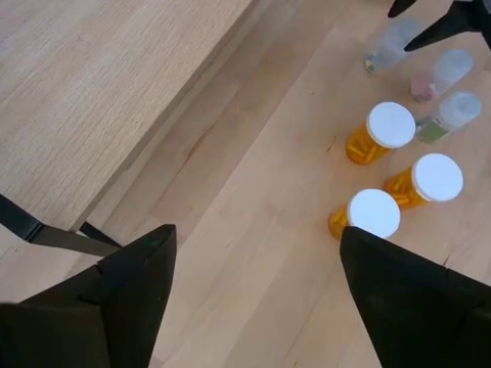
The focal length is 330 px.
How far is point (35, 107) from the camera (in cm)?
19.6
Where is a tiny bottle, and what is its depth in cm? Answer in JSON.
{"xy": [458, 110], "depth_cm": 32.0}
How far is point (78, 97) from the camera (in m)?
0.200
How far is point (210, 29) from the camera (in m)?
0.220
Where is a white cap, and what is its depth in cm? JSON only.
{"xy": [372, 210], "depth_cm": 27.7}
